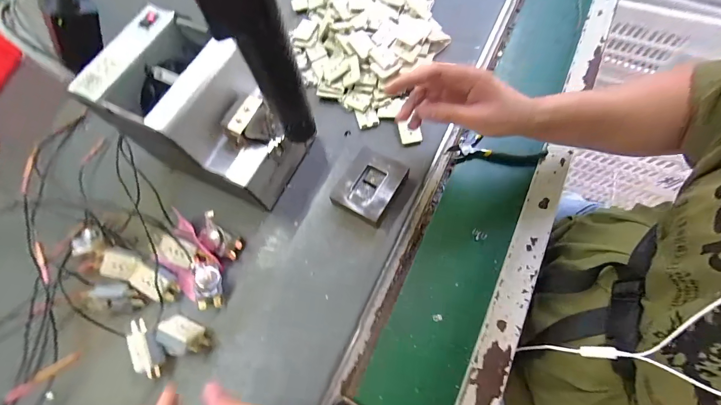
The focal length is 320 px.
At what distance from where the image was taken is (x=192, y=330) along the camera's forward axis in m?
0.340

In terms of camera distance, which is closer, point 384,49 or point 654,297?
point 654,297

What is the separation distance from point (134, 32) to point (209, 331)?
0.321 metres

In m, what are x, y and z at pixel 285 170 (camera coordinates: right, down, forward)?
(-0.098, -0.041, 0.417)

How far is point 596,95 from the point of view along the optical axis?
345 millimetres

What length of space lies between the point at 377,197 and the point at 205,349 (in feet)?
0.807

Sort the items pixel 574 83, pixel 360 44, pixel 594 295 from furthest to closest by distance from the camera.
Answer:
pixel 574 83
pixel 360 44
pixel 594 295

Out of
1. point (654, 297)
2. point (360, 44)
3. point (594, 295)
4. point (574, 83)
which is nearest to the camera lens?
point (654, 297)

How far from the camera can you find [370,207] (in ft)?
1.223

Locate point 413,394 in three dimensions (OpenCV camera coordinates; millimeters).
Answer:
(58, 210, 350)

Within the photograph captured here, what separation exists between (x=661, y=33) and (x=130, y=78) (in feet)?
3.451

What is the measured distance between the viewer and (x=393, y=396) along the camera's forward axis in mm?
349

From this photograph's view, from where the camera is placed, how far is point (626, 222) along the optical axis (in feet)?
1.238

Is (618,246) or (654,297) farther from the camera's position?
(618,246)

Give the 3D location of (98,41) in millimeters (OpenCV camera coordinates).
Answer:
(-346, -213, 424)

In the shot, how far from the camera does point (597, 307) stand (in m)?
0.339

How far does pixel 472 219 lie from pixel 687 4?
1447 millimetres

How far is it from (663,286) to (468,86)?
0.807ft

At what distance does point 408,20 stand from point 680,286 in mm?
431

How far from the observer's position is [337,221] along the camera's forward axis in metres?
0.390

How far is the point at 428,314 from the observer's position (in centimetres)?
37.9

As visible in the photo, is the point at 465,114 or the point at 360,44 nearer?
the point at 465,114

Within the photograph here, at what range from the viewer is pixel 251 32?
0.200 m
